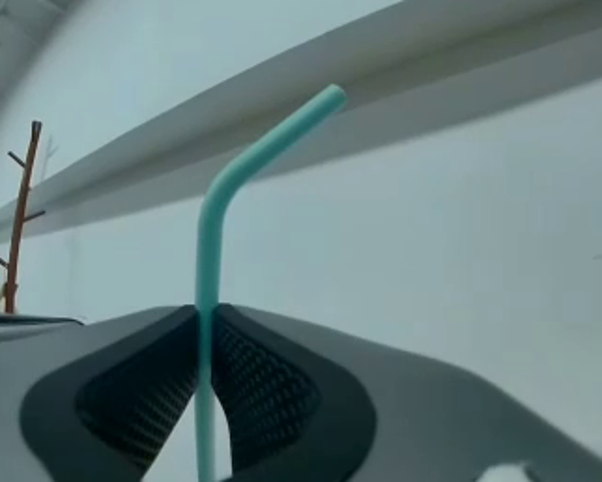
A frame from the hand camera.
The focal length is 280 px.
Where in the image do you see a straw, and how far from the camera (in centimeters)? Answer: (208, 256), 10.1 centimetres
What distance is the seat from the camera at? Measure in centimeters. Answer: The camera can't see the seat from here.
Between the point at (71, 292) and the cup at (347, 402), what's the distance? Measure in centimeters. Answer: I can't find the cup in this picture.
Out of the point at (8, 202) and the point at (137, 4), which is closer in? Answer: The point at (137, 4), it seems.
